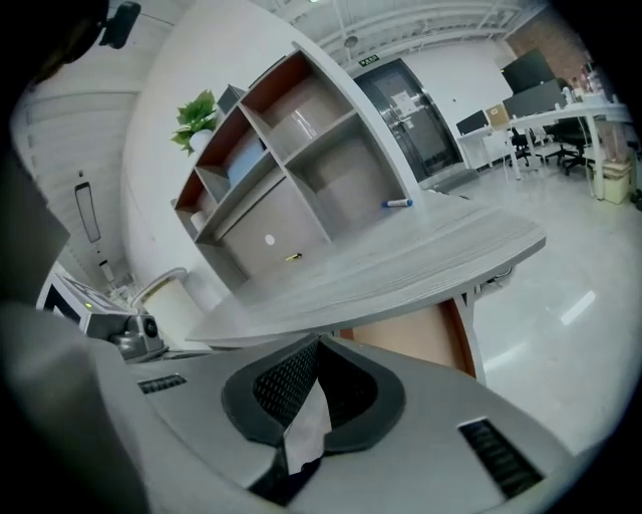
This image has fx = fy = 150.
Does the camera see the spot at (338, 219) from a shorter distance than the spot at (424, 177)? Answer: Yes
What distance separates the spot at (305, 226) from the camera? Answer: 59.9 cm
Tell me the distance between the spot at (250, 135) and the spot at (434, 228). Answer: 68.7 cm
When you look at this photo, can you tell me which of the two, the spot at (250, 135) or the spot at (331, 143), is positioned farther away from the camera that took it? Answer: The spot at (250, 135)
